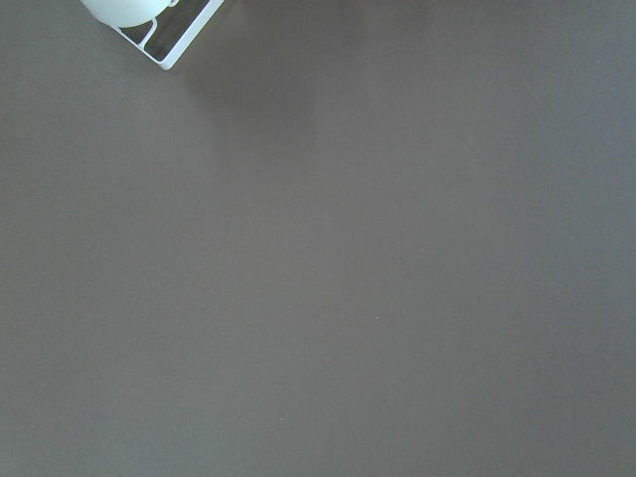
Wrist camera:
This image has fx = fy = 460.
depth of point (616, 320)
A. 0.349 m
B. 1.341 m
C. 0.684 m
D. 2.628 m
A. 0.349 m
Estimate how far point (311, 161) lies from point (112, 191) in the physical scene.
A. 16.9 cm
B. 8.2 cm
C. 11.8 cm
A. 16.9 cm
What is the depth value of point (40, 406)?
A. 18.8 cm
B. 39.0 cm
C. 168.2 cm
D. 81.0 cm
B. 39.0 cm
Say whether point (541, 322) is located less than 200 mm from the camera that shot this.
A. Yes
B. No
B. No
